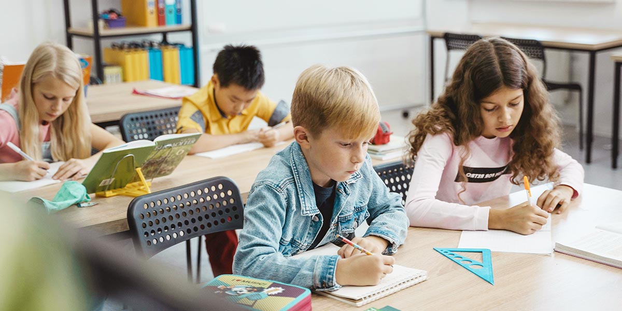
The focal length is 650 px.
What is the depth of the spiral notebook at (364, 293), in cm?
114.6
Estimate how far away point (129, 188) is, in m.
1.910
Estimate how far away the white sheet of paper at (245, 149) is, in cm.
247.1
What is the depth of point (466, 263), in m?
1.300
